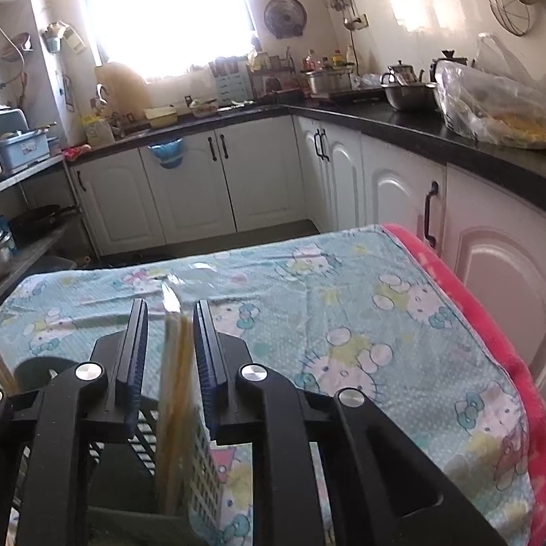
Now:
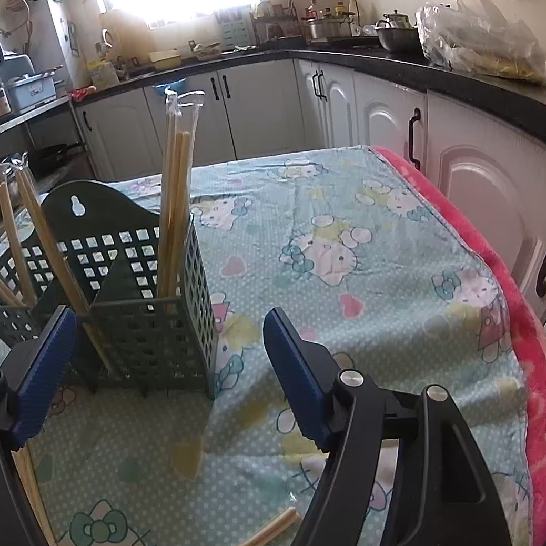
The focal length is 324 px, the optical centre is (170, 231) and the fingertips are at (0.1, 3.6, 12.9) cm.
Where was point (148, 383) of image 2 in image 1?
[148, 540]
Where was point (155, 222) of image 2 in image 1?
[148, 408]
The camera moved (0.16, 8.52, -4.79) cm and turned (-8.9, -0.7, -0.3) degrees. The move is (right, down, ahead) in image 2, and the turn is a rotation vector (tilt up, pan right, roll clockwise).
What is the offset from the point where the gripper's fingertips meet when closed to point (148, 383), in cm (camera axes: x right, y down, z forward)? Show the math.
Match in image 1: (148, 540)
Lens distortion: too large to triangulate
Estimated depth ≈ 24.2 cm
Right of the camera ≈ -1.7 cm
Down from the camera ≈ 12.3 cm
Offset = (right, down, depth) - fingertips = (-1.7, 12.3, 24.2) - (0.1, 3.6, 12.9) = (-1.8, 8.7, 11.3) cm
Between the fingers? no
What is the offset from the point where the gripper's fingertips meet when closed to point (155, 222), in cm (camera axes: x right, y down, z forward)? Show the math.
Match in image 1: (148, 408)
Lens distortion: too large to triangulate
Estimated depth ≈ 24.0 cm
Right of the camera = (x - centre x) · depth / focal length = (155 - 170) · 24.0 / 324 = -1.1 cm
Down from the camera = (y - centre y) · depth / focal length = (222 - 231) · 24.0 / 324 = -0.7 cm
Offset = (right, down, depth) - fingertips = (-1.1, -0.7, 24.0) - (0.1, 3.6, 12.9) = (-1.2, -4.3, 11.1) cm
Between the fingers? no
